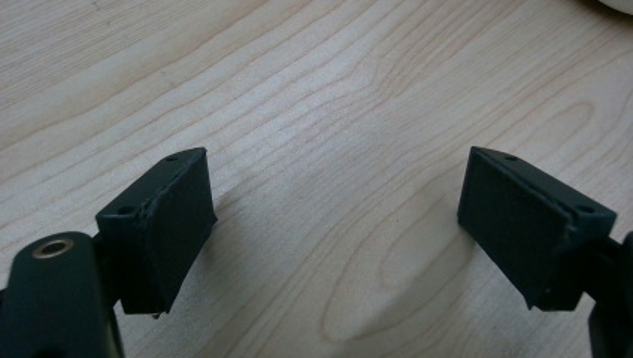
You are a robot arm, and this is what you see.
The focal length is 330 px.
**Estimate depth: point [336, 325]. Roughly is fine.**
Looks like 0.09 metres.

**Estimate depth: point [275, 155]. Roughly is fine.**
Looks like 0.11 metres.

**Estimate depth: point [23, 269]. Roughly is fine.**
Looks like 0.05 metres.

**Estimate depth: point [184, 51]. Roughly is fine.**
Looks like 0.13 metres.

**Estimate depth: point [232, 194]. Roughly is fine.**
Looks like 0.11 metres.

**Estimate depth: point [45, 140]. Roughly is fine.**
Looks like 0.11 metres.

